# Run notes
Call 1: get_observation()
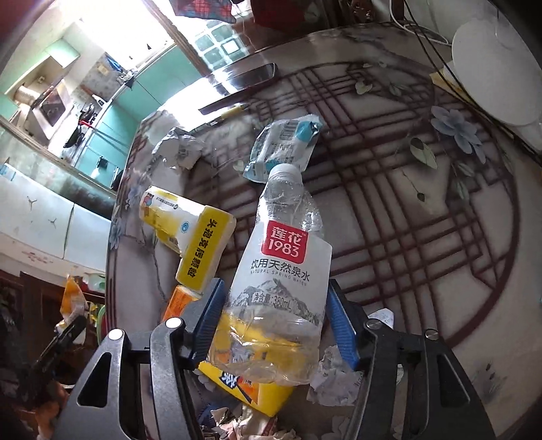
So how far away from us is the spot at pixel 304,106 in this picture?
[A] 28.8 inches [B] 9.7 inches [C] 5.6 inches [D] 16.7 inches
B
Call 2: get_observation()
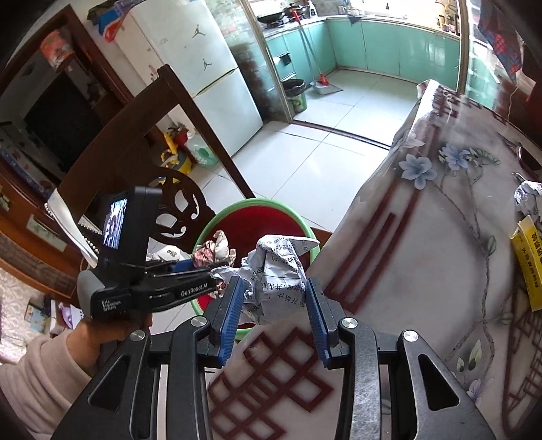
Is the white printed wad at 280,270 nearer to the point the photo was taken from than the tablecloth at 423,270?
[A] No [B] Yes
B
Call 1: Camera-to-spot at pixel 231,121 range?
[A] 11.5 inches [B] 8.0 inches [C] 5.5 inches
A
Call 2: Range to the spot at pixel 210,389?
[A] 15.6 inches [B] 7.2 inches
B
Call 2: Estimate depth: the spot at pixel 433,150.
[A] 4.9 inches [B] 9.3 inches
B
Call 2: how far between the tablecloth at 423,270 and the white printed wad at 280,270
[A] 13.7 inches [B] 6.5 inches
B
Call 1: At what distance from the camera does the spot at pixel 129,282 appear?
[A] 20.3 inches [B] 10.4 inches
B
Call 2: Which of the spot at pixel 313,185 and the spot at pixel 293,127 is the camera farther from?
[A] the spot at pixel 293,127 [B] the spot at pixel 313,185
A
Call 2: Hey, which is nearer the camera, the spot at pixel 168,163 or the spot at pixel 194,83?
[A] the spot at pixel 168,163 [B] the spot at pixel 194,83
B
